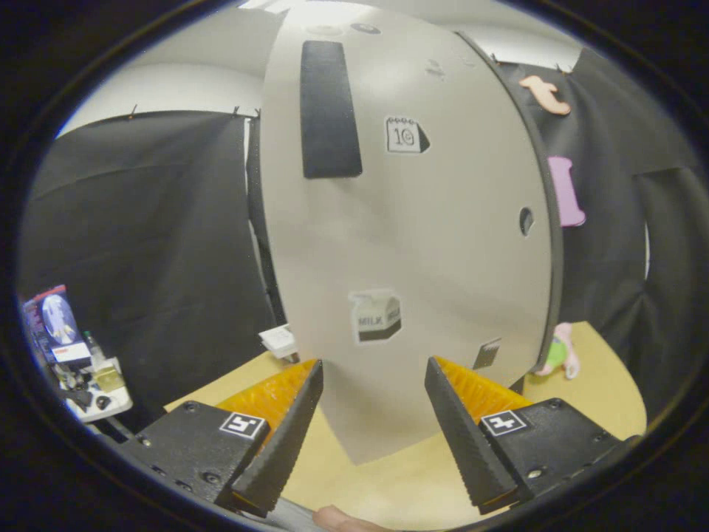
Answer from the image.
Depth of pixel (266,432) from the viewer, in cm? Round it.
7 centimetres
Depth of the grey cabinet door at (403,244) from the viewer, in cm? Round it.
18 centimetres
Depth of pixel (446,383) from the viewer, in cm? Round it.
11 centimetres
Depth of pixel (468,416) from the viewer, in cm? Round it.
7 centimetres
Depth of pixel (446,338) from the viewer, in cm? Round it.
20 centimetres
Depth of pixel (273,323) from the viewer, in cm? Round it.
116 centimetres
